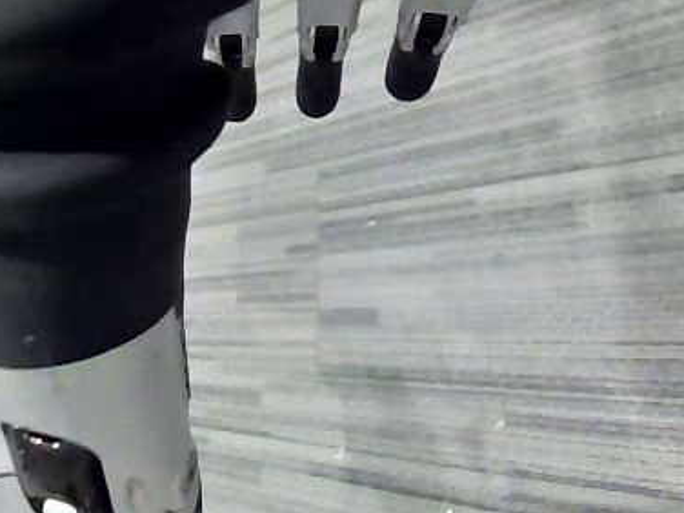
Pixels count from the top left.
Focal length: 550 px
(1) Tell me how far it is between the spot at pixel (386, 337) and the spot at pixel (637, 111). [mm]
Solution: 389 mm
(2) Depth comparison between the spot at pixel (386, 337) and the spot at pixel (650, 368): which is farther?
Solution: the spot at pixel (386, 337)
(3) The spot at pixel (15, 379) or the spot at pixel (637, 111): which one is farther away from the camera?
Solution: the spot at pixel (637, 111)
